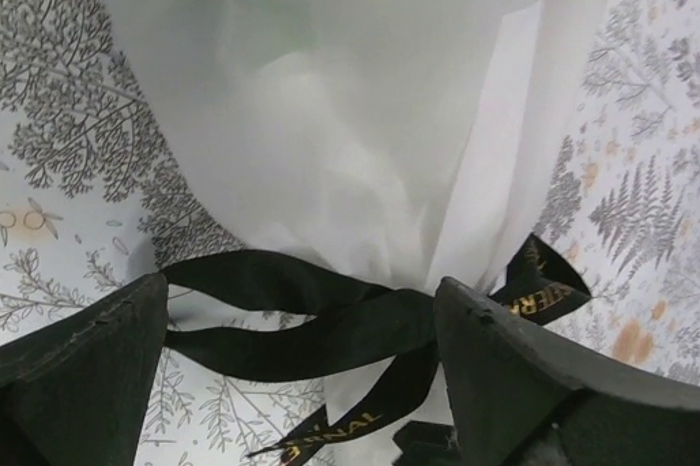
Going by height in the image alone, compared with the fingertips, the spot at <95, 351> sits lower.
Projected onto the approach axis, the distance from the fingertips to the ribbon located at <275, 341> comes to 23 millimetres.
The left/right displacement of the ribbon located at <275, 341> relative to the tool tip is 10 millimetres to the left.
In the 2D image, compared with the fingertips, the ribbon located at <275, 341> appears lower.
